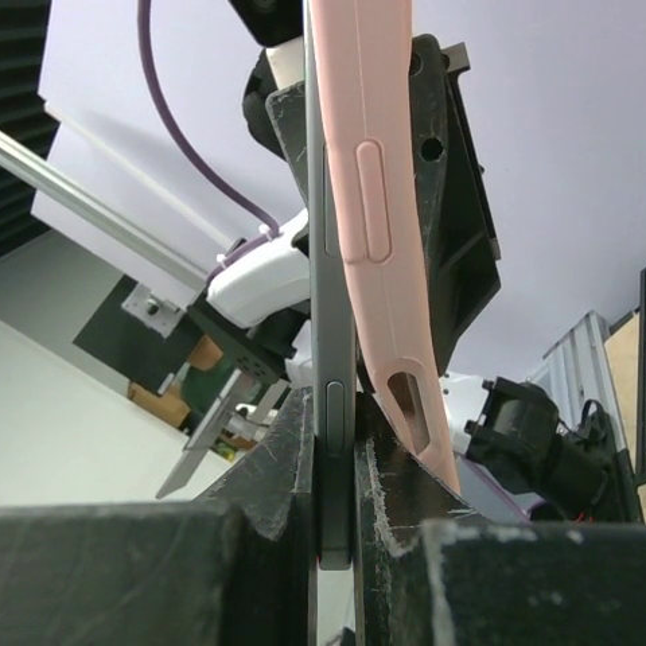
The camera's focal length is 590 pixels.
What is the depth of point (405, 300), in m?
0.091
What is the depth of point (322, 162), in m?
0.086
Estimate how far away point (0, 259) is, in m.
3.414
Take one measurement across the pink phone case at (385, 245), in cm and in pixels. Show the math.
Real span ≈ 1.2 cm
Opposite edges: (341, 250), (420, 242)
Apparent span = √((420 − 341)² + (250 − 242)²) = 79 px
